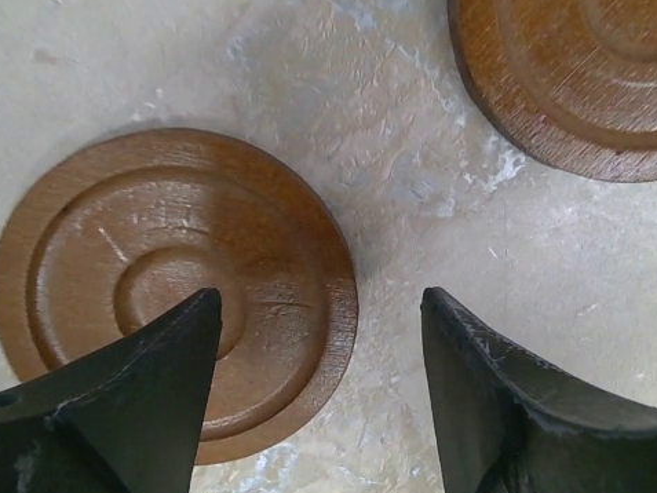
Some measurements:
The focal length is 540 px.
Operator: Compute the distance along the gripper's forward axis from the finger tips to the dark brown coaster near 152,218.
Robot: 2.3 centimeters
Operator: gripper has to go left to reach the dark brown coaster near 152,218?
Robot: Yes
